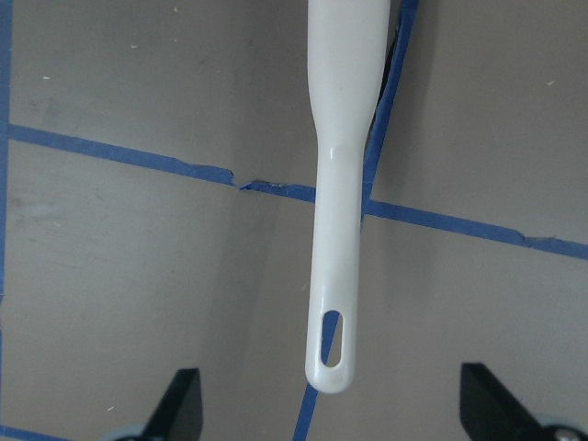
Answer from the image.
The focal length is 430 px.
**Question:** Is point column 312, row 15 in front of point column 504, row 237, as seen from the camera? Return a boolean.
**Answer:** True

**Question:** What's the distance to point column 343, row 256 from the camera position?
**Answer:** 20.4 centimeters

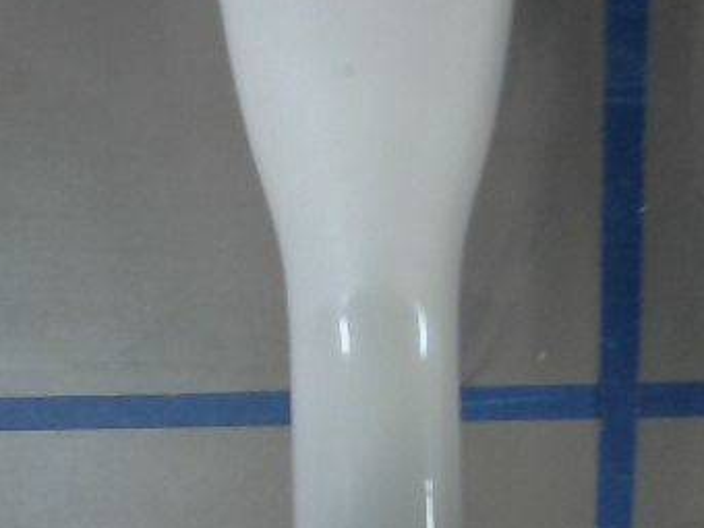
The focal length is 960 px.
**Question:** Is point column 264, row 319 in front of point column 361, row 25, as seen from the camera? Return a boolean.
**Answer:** False

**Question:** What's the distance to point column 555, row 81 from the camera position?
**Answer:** 23.7 centimeters

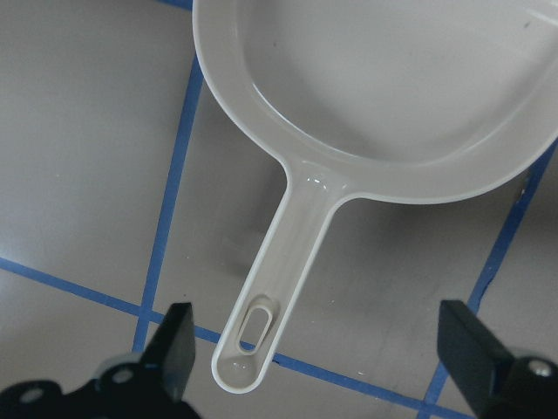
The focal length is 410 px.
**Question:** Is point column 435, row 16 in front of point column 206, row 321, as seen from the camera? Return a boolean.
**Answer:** True

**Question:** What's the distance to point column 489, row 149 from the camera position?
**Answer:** 25.4 centimeters

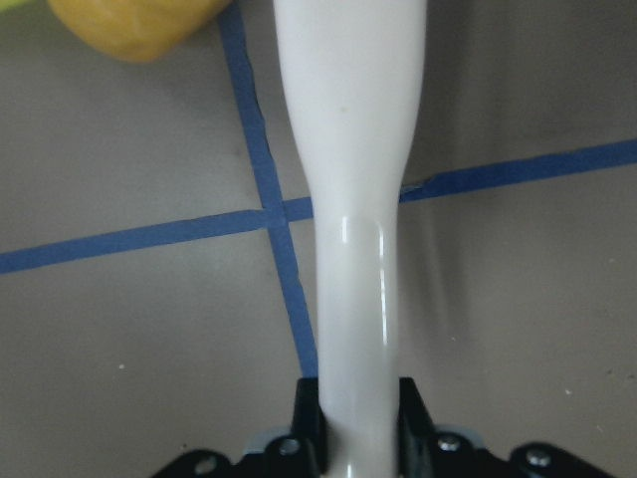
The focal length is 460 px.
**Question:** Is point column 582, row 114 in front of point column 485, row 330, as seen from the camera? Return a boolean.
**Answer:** True

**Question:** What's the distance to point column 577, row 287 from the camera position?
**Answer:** 20.8 centimeters

